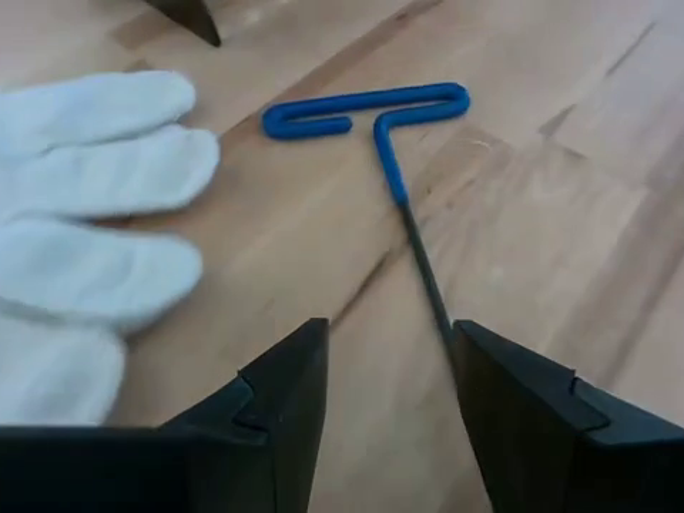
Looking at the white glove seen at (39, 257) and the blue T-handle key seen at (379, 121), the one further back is the blue T-handle key.
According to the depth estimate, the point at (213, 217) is 0.151 m from the camera.
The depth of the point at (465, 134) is 0.170 m.
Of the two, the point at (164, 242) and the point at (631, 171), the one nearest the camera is the point at (164, 242).
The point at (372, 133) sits 0.171 m from the camera.
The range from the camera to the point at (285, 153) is 0.166 m.
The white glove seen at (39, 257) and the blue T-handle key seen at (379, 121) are 0.118 m apart.
